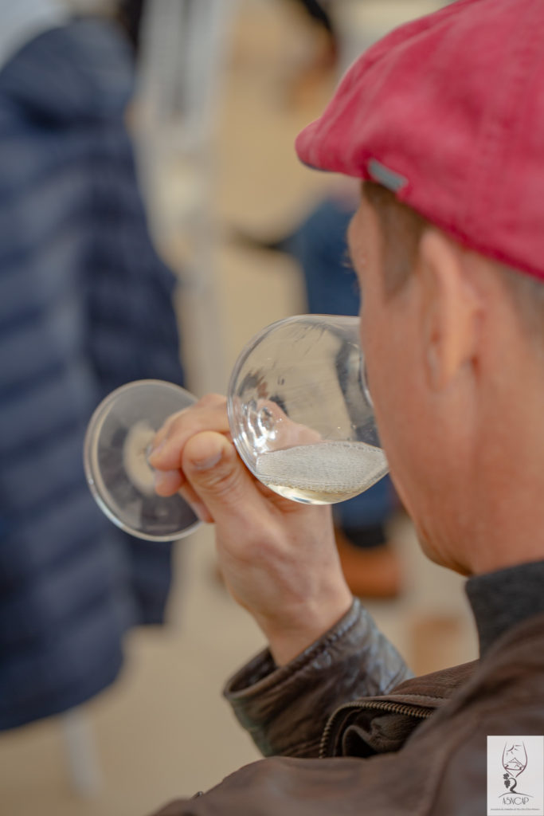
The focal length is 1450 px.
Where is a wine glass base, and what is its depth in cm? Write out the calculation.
Position in the image: (130, 461)
Edges: (128, 382), (142, 538)
Apparent span = √((142 − 128)² + (538 − 382)²) = 157 px
Actual span ≈ 6.8 cm
Distance from the camera = focal length × actual span / apparent span = 1450 × 6.8 / 157 = 62.8 cm
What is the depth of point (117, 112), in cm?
92.5
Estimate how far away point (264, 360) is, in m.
0.55
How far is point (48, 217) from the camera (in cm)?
87.6
